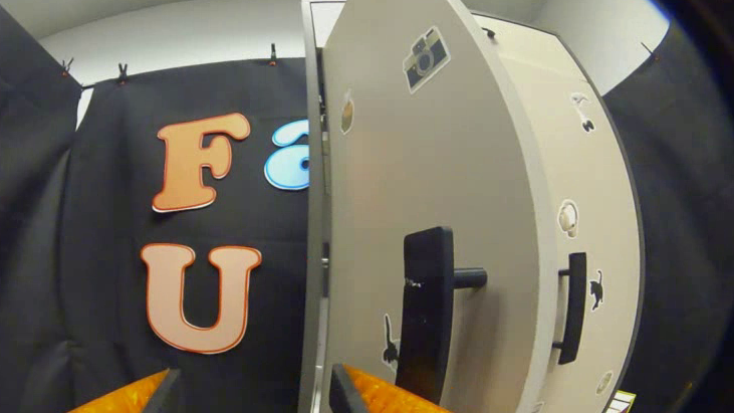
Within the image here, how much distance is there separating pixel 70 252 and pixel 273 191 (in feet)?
1.891

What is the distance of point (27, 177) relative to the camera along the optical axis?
16.89 inches

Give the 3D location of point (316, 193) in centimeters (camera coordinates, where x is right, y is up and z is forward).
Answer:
(-5.7, 1.7, 36.4)

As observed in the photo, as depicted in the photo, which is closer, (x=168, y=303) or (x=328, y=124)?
(x=328, y=124)

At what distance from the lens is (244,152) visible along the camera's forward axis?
795 mm

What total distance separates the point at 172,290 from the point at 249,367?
296 mm

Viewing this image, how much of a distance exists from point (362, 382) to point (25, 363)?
0.814 metres

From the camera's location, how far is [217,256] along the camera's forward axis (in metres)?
0.699

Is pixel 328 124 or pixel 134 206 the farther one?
pixel 134 206

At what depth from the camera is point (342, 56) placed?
1.193 ft

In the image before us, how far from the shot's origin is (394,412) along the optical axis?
0.324 ft

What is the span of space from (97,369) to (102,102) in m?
0.942

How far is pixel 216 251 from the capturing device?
70.1 cm

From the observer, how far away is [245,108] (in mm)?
842

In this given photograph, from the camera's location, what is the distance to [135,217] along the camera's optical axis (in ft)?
2.237

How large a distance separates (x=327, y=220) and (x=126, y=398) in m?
0.296

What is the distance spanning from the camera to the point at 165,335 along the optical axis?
2.061 feet

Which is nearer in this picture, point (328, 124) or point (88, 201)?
point (328, 124)

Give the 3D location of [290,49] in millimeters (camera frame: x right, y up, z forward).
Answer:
(-208, 593, 935)

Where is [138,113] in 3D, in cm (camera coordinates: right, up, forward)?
(-66.9, 34.8, 76.2)

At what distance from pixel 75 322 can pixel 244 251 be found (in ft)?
1.685
